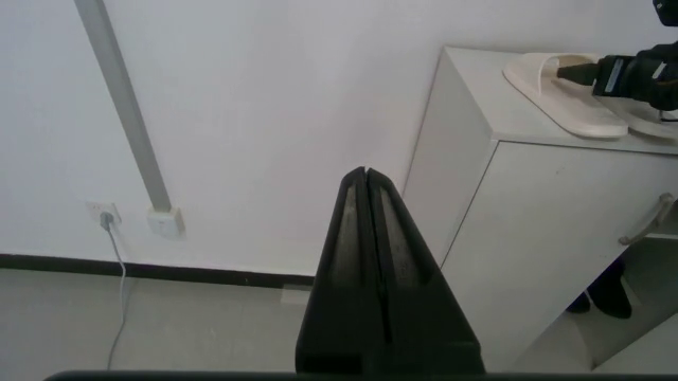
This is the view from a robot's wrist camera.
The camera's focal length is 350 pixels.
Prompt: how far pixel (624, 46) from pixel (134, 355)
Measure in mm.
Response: 1207

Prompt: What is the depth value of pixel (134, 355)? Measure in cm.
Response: 87.2

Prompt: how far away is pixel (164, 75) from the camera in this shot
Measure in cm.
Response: 60.6

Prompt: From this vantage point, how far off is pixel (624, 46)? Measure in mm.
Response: 552

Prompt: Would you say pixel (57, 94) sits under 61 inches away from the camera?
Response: yes

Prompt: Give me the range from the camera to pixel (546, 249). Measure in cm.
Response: 45.4

